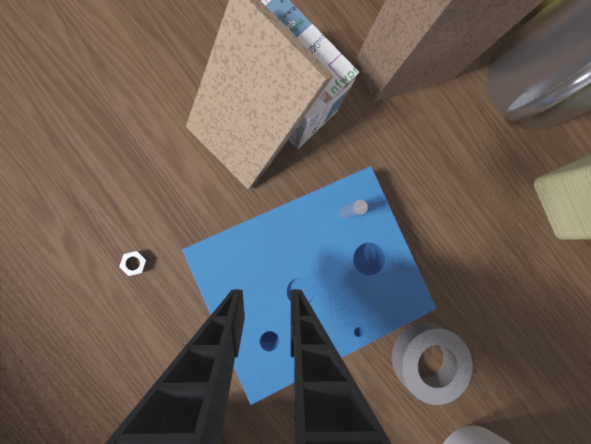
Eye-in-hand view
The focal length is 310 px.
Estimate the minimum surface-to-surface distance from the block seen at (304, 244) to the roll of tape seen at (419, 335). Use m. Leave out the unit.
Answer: 0.016
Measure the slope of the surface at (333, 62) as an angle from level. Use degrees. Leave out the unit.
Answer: 0
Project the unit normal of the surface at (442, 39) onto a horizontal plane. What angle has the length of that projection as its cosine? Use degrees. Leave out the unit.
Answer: 0
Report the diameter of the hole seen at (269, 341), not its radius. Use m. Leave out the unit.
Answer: 0.014
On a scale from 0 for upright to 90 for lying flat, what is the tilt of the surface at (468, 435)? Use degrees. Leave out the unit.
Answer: 8
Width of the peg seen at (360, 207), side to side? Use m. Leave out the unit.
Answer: 0.009
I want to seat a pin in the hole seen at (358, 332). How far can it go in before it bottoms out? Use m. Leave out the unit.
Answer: 0.008
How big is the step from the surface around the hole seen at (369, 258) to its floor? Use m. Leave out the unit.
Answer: 0.019
